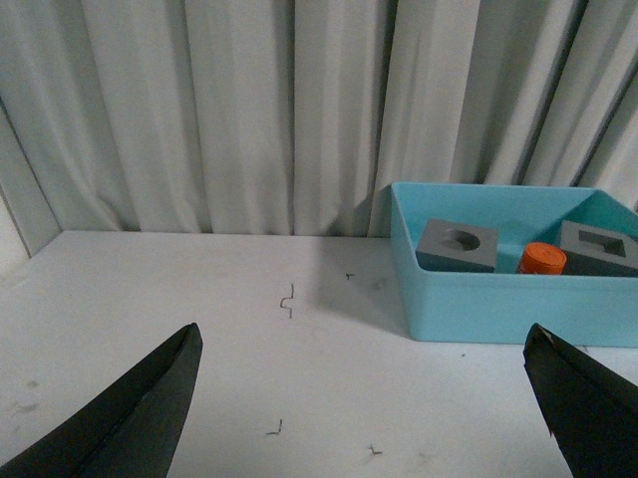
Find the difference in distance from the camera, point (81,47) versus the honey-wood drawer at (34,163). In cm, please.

Honey-wood drawer not found

Give the depth of point (331,138) relative to the camera. In cm, please.

55.5

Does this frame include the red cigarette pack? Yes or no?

No

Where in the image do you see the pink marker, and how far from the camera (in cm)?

Pink marker not found

Estimate the distance from the camera to the blue box at (469,310). In cm, please.

42.3

Now determine: point (385,370) or point (158,284), which is farther from the camera?

point (158,284)

Please report the distance between the lens and the round-recess cube. In cm, please.

49.2

